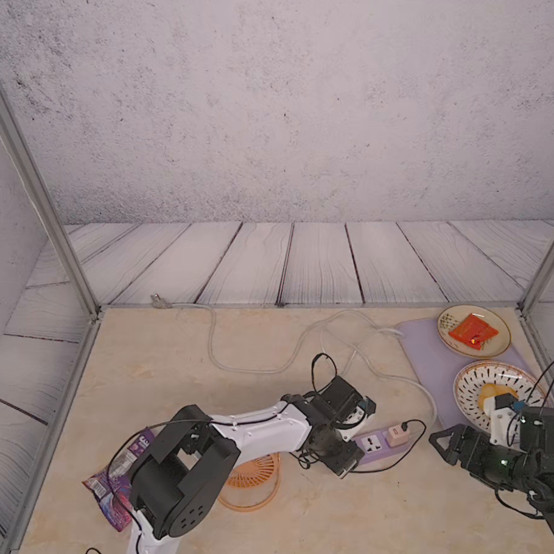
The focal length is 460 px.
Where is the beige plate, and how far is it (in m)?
(494, 346), 1.126 m
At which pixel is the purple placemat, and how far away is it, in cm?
(436, 366), 109.3 cm
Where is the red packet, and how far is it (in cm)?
(474, 330), 114.3 cm
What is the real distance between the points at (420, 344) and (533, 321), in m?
0.362
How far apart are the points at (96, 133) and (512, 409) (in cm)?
92.9
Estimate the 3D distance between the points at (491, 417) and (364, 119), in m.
0.606
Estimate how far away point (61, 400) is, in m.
1.103
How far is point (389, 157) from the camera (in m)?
0.960
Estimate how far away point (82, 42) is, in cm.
80.2
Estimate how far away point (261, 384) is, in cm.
107.3
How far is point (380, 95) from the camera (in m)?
0.869
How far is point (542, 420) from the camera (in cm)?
62.1
